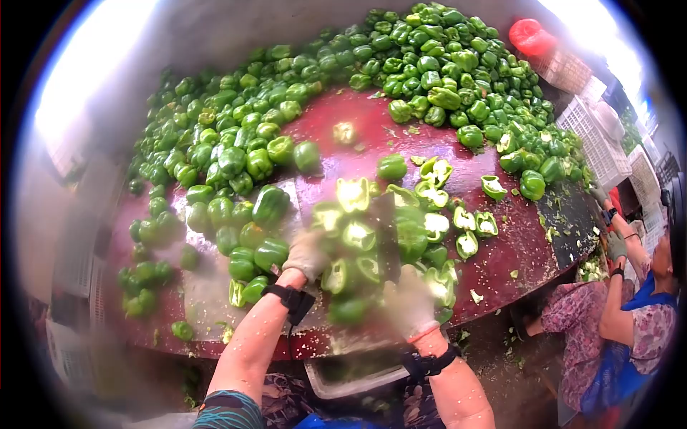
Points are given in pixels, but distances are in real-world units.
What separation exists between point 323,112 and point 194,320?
0.804 m

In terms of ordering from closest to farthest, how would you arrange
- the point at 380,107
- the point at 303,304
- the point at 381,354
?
the point at 303,304 < the point at 381,354 < the point at 380,107

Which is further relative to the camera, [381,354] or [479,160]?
[479,160]

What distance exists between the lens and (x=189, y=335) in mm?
423

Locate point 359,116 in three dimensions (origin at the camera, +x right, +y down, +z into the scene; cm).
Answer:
(3.0, -38.9, 69.2)

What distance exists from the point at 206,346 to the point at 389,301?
1.640ft

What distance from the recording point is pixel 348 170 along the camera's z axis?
60.6cm

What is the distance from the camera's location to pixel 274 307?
1.078 ft

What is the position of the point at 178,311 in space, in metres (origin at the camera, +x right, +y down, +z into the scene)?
(-0.504, 0.240, 0.464)

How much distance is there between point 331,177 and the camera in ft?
1.983

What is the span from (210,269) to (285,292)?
1.018ft

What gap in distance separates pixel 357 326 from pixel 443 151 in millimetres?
568

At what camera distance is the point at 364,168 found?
605 mm

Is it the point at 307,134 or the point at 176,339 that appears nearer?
the point at 176,339

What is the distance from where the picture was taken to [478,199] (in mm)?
560

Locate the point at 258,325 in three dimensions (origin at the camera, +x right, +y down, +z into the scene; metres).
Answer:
(-0.144, 0.150, 0.302)

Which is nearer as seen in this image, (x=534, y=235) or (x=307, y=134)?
(x=534, y=235)

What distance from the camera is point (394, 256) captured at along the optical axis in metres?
0.366

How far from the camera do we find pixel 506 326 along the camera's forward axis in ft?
2.216

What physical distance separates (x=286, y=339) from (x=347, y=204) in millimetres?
346

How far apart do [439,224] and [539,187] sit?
0.401 m

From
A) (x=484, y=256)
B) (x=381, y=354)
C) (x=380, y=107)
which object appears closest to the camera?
(x=381, y=354)

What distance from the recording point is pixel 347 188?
518 millimetres
